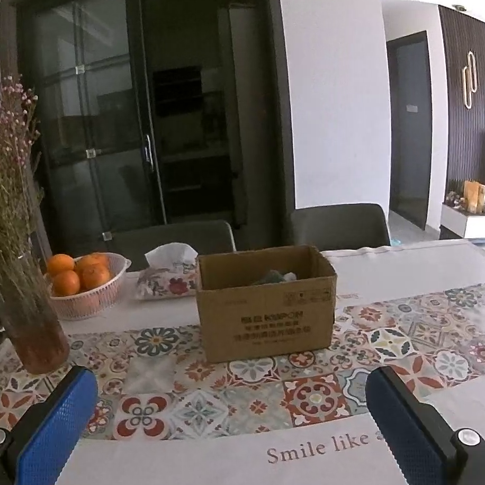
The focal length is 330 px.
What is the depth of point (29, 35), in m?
1.209
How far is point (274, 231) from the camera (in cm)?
200.2
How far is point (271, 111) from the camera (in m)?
1.644
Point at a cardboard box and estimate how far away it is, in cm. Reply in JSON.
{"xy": [245, 319], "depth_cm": 52.8}
